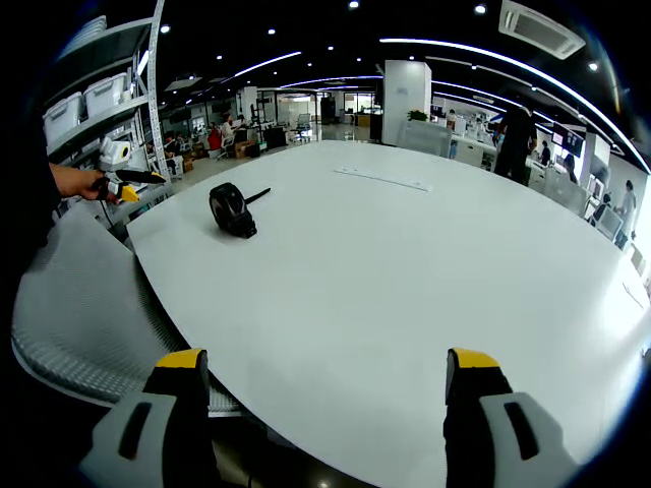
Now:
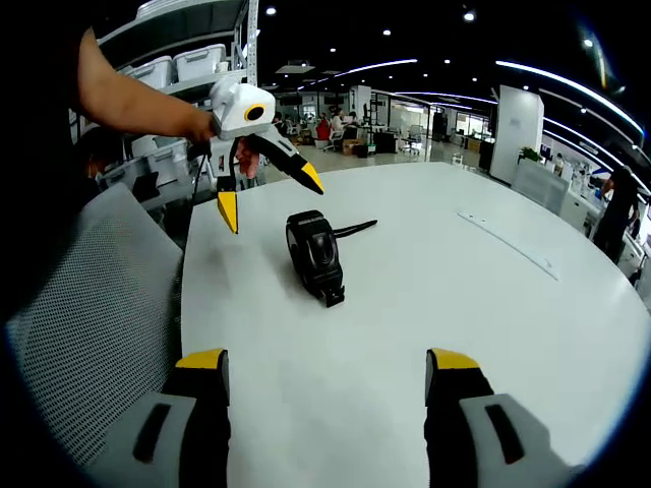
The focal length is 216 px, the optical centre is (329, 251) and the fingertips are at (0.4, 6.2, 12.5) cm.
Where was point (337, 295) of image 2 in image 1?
[251, 227]
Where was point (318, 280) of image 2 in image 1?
[237, 220]
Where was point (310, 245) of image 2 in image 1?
[228, 201]
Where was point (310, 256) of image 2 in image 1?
[230, 208]
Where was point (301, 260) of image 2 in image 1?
[224, 214]
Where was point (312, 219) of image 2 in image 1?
[226, 186]
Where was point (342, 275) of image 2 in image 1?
[251, 216]
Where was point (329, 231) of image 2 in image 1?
[237, 191]
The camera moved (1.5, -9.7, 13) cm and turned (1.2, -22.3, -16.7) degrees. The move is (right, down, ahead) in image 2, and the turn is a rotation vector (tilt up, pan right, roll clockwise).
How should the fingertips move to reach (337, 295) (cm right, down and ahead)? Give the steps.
Match in image 1: (251, 227)
Lens distortion: small
Without the rotation = (251, 227) rotated by (-1.2, 22.3, 16.7) degrees = (346, 224)
Disparity in y = 224 − 295 = -71 px
Pixels from centre = 224 − 251 = -27 px
Depth = (focal length × move down − pixels from centre × move ahead) ÷ disparity = (216 × (-9.7) − (-27) × 13) ÷ (-71) = (-2095.2 − (-351)) ÷ (-71) = -1744.2 ÷ (-71) = 24.6 cm
Right of the camera = (x − centre x) × depth ÷ focal length = (337 − 329) × 24.6 ÷ 216 = 0.9 cm
Down from the camera = (y − centre y) × depth ÷ focal length = (295 − 251) × 24.6 ÷ 216 = 5.0 cm
Offset = (right, down, depth) − fingertips = (0.9, 5.0, 24.6) − (0.4, 6.2, 12.5) = (0.5, -1.2, 12.1) cm
Would closing now pinch that exact spot? no
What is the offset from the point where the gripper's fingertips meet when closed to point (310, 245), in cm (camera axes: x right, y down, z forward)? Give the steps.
Match in image 1: (228, 201)
Lens distortion: too large to triangulate
Depth ≈ 22.8 cm
Right of the camera = (x − centre x) × depth ÷ focal length = (310 − 329) × 22.8 ÷ 216 = -2.0 cm
Down from the camera = (y − centre y) × depth ÷ focal length = (245 − 251) × 22.8 ÷ 216 = -0.6 cm
Offset = (right, down, depth) − fingertips = (-2.0, -0.6, 22.8) − (0.4, 6.2, 12.5) = (-2.4, -6.8, 10.3) cm
Would closing now pinch that exact spot? no
